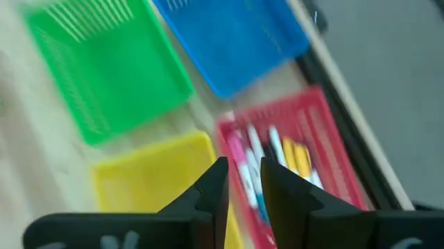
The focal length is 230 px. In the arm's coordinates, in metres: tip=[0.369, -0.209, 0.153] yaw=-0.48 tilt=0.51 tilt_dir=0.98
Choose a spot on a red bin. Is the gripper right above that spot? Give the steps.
Red bin: at (326, 138)
Where the gripper would land: (222, 161)
Gap right in the picture: about 0.118 m
Gap up in the picture: about 0.027 m
Picture right, in the arm's axes = (cos(yaw), sin(yaw)) = (cos(-0.48), sin(-0.48)) = (0.887, -0.462)
Picture up, in the arm's axes = (-sin(yaw), cos(yaw)) = (0.462, 0.887)
Move = gap right * picture right + gap up * picture up = 0.118 * (0.887, -0.462) + 0.027 * (0.462, 0.887) = (0.117, -0.031) m
Goal = tip + move = (0.369, -0.209) + (0.117, -0.031) = (0.486, -0.240) m
Length of the move = sqrt(0.117^2 + (-0.031)^2) = 0.121 m
Lined up (within 0.02 m)? 0.121 >= 0.02, so no
